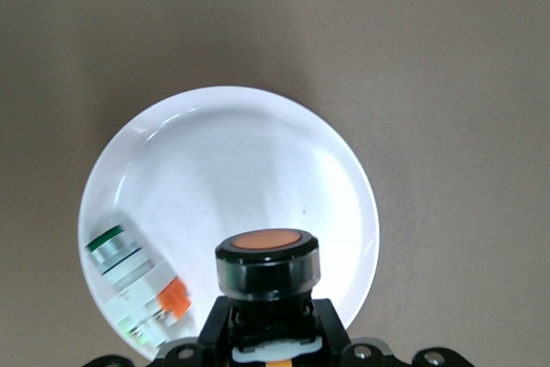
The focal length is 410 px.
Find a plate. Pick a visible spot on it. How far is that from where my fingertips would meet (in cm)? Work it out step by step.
Where the fingertips would meet: at (275, 318), depth ≈ 16.4 cm
Plate: at (217, 162), depth ≈ 26.0 cm
Forward = object depth − fingertip depth = 26.0 − 16.4 = 9.6 cm
Right of the fingertips ≈ -4.4 cm
Down from the fingertips ≈ -6.4 cm
Straight-line distance = √(forward² + right² + down²) = √(9.6² + (-4.4)² + (-6.4)²) = 12.3 cm
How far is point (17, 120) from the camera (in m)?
0.261
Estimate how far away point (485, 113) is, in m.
0.262
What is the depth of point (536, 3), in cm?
25.6
